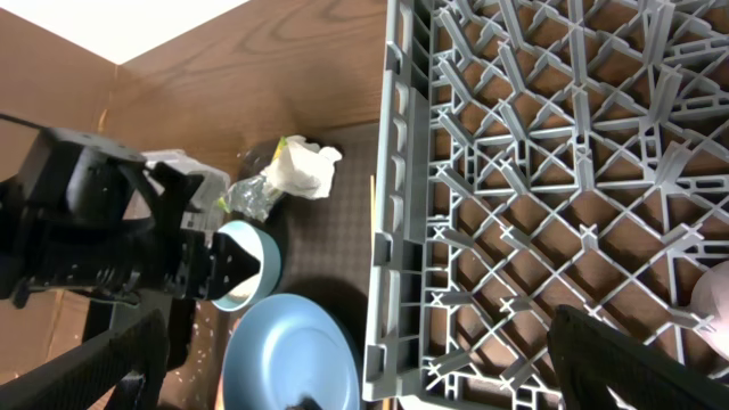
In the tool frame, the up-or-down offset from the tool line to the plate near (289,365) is 12 inches down.
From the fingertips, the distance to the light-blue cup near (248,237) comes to 18 inches.
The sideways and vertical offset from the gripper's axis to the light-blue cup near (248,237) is 6 inches to the left and 7 inches down.
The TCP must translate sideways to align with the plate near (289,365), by 4 inches to the left.
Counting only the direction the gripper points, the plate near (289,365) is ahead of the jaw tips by 10 inches.
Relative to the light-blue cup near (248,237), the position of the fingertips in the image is lower.
